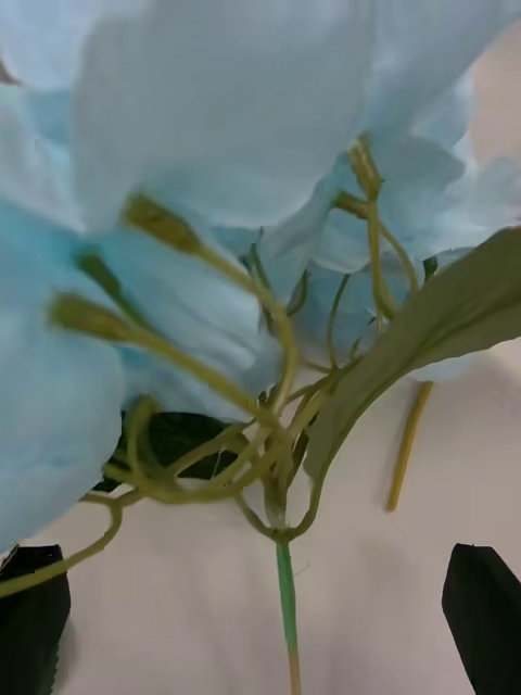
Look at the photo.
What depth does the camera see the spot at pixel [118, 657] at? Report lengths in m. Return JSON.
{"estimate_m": 0.152}
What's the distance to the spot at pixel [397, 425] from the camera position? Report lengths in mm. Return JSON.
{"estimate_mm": 149}
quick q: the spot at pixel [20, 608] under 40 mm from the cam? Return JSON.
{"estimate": false}
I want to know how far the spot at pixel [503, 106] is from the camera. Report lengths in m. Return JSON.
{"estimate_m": 0.142}
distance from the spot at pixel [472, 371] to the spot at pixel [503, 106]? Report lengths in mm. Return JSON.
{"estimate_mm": 91}
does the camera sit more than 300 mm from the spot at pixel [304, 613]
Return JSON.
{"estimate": false}
